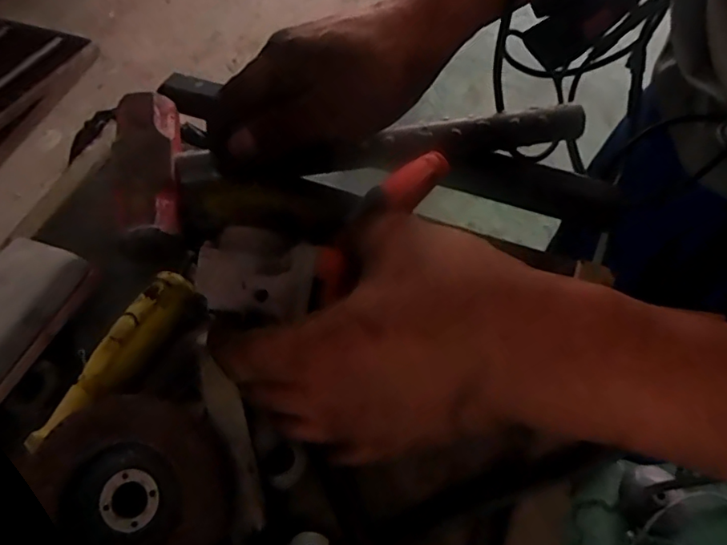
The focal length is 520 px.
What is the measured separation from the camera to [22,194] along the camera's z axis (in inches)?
62.46

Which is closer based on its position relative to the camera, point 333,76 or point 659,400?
point 659,400

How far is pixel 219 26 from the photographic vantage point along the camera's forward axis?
1.700 m

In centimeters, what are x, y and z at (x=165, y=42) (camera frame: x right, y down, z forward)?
(-64.2, -74.7, 169.9)

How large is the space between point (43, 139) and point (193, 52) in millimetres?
522

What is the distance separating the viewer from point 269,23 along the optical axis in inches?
67.36

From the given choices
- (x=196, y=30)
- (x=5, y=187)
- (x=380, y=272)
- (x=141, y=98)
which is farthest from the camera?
(x=196, y=30)

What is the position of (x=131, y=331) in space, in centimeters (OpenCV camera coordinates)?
(-12.6, 3.2, 28.5)

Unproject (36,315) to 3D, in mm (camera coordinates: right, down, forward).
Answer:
(-181, 24, 291)

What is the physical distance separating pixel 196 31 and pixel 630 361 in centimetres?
185.2

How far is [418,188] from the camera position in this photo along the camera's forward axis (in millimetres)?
333

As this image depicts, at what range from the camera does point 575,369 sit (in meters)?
0.169

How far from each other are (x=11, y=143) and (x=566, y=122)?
1.670m

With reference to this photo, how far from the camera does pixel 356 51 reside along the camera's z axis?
0.250 metres

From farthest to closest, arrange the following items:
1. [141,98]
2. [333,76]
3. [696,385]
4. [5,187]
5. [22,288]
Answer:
[5,187] → [141,98] → [22,288] → [333,76] → [696,385]

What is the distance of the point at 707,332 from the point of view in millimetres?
169

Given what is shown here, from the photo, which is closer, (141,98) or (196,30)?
(141,98)

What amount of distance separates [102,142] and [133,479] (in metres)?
0.256

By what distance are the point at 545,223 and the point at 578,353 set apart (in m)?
0.225

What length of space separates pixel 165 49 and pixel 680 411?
72.27 inches

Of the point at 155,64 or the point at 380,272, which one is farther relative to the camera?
the point at 155,64

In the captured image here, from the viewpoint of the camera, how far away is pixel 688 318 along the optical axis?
173 millimetres

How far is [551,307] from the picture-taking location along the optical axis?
0.177 m
